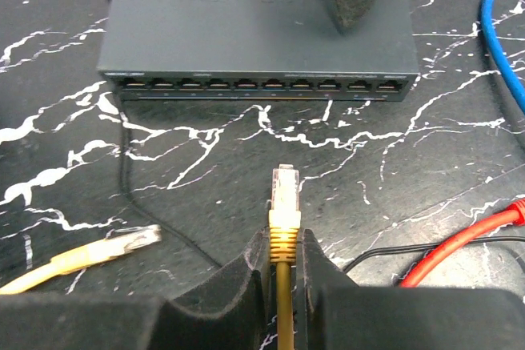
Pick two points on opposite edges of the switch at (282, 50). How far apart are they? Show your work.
Real size ~ 15.7 cm
Opposite edges: (101, 50), (415, 50)
Apparent size = 415 - 101 = 314 px
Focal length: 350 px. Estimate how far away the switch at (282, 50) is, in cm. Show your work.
Depth = focal length * real size / apparent size = 350 * 15.7 / 314 = 17.5 cm
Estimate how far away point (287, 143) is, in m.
0.185
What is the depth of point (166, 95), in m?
0.187
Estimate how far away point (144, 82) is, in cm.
17.6
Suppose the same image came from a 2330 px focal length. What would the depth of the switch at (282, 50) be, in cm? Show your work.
Depth = focal length * real size / apparent size = 2330 * 15.7 / 314 = 116.5 cm
